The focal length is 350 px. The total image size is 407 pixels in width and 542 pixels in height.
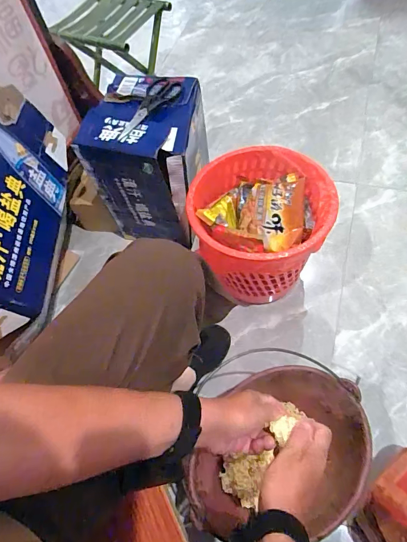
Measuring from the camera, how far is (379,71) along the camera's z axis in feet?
4.300

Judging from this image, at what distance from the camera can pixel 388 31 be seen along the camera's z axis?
1.409m

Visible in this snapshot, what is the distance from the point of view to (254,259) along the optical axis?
1.974 ft

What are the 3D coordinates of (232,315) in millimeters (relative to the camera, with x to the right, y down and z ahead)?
(66, 101, 803)

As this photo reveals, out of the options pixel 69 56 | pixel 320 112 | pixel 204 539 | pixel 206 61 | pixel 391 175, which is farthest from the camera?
pixel 206 61

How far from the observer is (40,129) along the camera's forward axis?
2.530ft

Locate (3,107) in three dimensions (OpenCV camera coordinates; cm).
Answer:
(-39.3, -32.2, 68.8)

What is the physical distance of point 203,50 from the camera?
148.5 centimetres

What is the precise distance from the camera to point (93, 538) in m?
0.421

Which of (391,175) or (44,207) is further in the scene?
(391,175)

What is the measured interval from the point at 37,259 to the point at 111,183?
8.84 inches

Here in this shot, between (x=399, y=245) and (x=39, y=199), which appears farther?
(x=399, y=245)

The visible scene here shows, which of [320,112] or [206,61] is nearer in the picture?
[320,112]

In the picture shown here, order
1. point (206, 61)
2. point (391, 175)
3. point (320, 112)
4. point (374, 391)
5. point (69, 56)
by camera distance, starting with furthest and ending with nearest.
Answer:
1. point (206, 61)
2. point (320, 112)
3. point (391, 175)
4. point (69, 56)
5. point (374, 391)

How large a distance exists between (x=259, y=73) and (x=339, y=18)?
53.1 cm

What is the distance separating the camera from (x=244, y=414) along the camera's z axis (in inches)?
14.76

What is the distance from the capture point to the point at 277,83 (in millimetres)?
1304

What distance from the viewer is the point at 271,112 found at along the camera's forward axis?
1.232 meters

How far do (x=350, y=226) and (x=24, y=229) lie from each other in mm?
785

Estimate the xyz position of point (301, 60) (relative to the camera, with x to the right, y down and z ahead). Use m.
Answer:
(0.386, -0.834, 1.383)

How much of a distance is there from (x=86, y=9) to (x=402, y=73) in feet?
3.726

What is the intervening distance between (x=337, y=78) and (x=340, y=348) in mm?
1038

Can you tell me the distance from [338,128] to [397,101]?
0.847 feet
